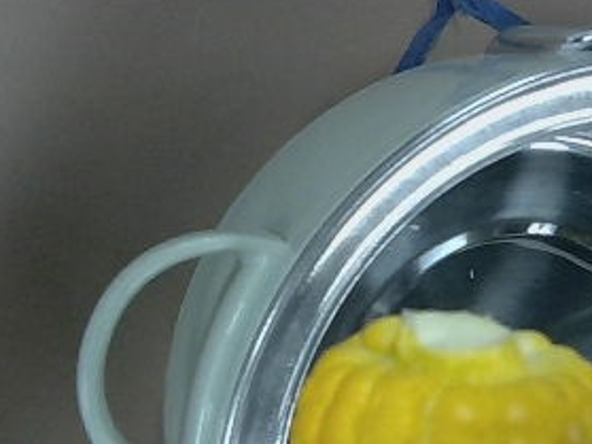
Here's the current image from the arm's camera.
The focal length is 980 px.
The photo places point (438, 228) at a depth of 34.3 centimeters.
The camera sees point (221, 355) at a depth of 24.4 centimeters.
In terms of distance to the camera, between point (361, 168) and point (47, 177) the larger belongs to point (47, 177).
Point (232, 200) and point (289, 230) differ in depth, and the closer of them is point (289, 230).
